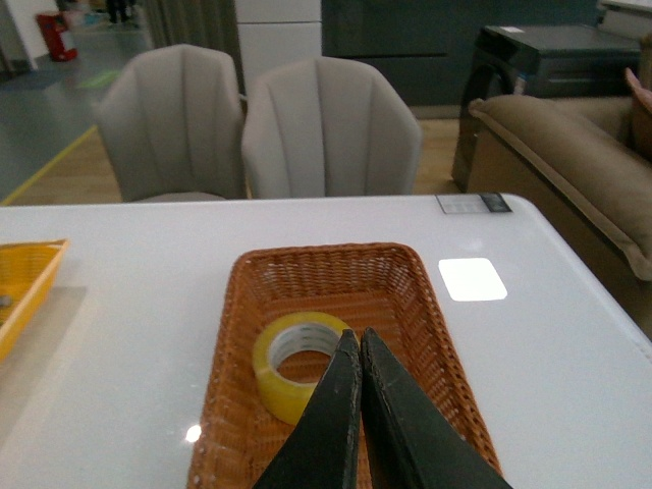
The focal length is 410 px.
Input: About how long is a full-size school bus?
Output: About 12 meters
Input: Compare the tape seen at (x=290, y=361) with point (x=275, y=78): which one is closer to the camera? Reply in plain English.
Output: Of the two, the tape seen at (x=290, y=361) and point (x=275, y=78), the one nearest the camera is the tape seen at (x=290, y=361).
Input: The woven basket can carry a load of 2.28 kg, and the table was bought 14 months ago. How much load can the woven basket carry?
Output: 2.28 kg
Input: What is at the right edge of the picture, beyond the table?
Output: It is a brown sofa with a padded arm.
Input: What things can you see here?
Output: A white table, a brown basket, a roll of tape, a yellow container, two light chairs, a brown sofa and a dark gripper.
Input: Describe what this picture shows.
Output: A dark gripper reaches over a brown woven basket holding a roll of yellowish tape on a white table, with chairs and a sofa behind it.
